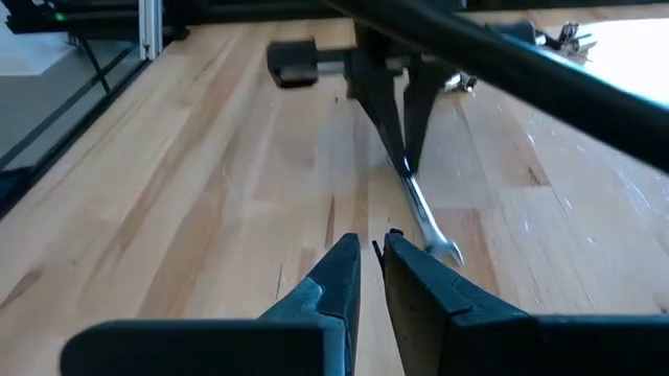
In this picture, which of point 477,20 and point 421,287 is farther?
point 477,20

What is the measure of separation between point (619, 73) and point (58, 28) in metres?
0.759

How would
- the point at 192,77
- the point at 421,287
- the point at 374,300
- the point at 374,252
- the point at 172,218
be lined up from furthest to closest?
the point at 192,77 > the point at 172,218 > the point at 374,252 > the point at 374,300 > the point at 421,287

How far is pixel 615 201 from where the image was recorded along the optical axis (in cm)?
22.6

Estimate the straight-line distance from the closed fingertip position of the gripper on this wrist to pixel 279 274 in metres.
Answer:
0.112

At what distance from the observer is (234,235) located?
0.747 feet

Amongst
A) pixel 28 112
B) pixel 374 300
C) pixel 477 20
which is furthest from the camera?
pixel 28 112

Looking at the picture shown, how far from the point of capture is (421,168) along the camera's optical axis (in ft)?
0.853

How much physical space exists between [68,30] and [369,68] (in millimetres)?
565

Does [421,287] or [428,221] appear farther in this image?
[428,221]

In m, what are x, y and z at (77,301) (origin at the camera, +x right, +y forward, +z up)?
(-0.158, 0.201, -0.067)

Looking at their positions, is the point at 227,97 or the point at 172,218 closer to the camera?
the point at 172,218

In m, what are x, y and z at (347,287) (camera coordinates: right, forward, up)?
(0.001, 0.069, -0.020)

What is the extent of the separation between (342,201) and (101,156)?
0.223 meters

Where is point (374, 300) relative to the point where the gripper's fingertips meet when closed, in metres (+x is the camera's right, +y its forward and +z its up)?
(0.008, 0.081, -0.044)

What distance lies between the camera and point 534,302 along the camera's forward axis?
182 mm

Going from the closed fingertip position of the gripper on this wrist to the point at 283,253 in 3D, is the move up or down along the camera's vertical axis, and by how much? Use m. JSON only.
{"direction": "down", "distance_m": 0.022}

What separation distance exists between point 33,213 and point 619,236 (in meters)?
0.408

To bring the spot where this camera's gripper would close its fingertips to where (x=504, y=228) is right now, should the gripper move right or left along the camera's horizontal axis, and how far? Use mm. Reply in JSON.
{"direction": "right", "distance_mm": 95}

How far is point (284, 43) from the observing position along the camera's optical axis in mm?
226

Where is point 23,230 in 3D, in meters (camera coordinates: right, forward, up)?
(-0.230, 0.242, -0.030)

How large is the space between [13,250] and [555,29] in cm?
57.6

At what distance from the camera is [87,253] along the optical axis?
22.4 centimetres

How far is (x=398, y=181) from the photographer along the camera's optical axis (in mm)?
253

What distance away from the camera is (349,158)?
27.4 cm

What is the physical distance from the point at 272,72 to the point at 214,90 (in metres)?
0.170

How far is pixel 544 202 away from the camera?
9.06 inches
